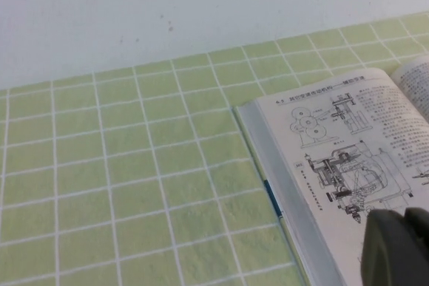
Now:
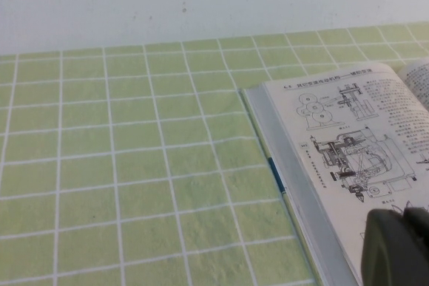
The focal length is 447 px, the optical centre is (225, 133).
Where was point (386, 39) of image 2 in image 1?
[379, 38]
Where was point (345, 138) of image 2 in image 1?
[340, 154]
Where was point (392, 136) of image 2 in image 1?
[387, 149]
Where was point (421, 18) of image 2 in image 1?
[414, 11]
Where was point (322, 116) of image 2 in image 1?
[316, 131]
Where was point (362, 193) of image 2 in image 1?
[359, 213]
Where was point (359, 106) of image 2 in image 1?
[353, 117]
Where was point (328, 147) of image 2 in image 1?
[323, 165]
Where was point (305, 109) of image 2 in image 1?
[299, 124]
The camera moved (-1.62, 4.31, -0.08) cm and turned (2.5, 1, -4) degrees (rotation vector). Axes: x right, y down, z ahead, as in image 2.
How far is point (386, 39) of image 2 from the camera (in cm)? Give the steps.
In image 1: (379, 38)
Lens distortion: small
With the camera's turn undone = (379, 38) rotated by (-2.5, -1, 4) degrees = (375, 69)
Disparity in y = 69 - 39 = 30 px
Pixels from centre = 69 - 133 = -64 px
Depth = (focal length · move down - pixels from centre · move ahead) / disparity = (447 · 4.31 - (-64) · (-0.08)) / 30 = (1926.57 - 5.12) / 30 = 1921.45 / 30 = 64.0 cm
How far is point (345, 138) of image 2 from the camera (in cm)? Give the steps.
In image 1: (340, 154)
Lens distortion: small
With the camera's turn undone = (340, 154) rotated by (-2.5, -1, 4) degrees = (330, 181)
Disparity in y = 181 - 138 = 43 px
Pixels from centre = 181 - 133 = 48 px
Depth = (focal length · move down - pixels from centre · move ahead) / disparity = (447 · 4.31 - 48 · (-0.08)) / 43 = (1926.57 - (-3.84)) / 43 = 1930.41 / 43 = 44.9 cm
